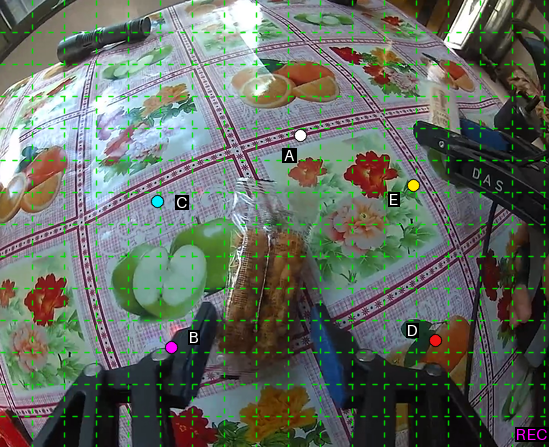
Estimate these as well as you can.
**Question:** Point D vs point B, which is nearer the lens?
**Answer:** point B

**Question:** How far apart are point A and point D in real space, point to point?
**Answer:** 15.9 centimetres

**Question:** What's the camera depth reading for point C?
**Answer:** 13.5 centimetres

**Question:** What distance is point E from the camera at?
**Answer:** 14.6 centimetres

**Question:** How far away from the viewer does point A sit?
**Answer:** 15.4 centimetres

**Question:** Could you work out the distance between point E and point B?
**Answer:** 16.8 centimetres

